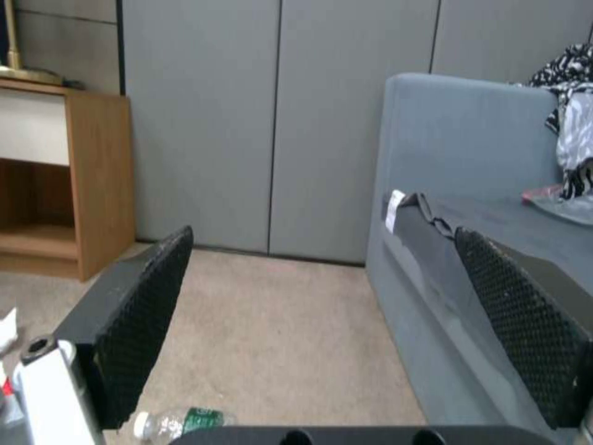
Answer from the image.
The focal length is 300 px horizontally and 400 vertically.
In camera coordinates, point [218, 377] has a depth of 26.0 in.
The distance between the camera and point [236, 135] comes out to 45.0 in.
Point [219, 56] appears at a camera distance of 42.0 in.
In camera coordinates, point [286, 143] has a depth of 45.4 in.
